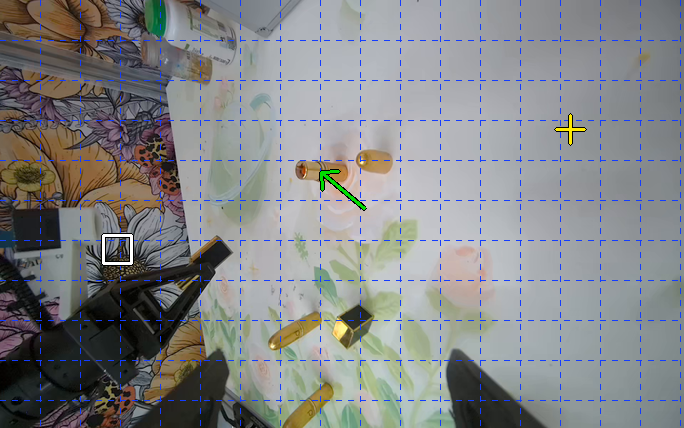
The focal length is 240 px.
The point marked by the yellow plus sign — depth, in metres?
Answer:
0.146 m.
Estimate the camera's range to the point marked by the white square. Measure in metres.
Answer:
0.570 m.
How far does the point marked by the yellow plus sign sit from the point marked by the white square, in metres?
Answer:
0.796 m.
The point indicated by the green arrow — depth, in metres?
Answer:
0.232 m.
